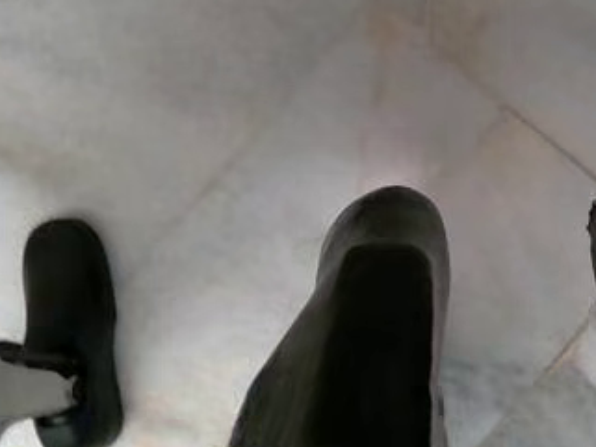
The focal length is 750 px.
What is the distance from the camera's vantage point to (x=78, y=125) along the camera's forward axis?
69.7 centimetres

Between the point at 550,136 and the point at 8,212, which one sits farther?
the point at 8,212

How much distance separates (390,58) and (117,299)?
1.046 feet

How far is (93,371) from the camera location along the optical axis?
66.3cm

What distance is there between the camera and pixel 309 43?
2.162 ft

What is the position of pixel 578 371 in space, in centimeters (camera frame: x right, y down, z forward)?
(24.1, 12.8, 63.6)

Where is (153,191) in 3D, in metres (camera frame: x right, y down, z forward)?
(-0.124, -0.029, 0.689)

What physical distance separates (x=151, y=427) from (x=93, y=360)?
0.082 meters

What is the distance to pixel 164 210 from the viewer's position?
0.688m

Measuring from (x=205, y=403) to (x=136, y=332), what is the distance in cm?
8.6

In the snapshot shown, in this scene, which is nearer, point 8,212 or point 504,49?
point 504,49

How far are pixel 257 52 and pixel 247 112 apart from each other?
0.175ft

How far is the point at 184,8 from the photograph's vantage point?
2.218 feet

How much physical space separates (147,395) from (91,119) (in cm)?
24.6

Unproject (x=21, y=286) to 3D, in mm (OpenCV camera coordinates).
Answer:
(-238, 52, 713)

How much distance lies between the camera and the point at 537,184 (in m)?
0.633

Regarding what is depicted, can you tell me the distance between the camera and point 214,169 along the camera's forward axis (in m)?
0.678

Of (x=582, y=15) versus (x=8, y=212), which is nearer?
(x=582, y=15)

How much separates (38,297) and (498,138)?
411 mm

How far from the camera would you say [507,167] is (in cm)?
63.6

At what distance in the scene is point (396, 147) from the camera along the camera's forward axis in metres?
0.651
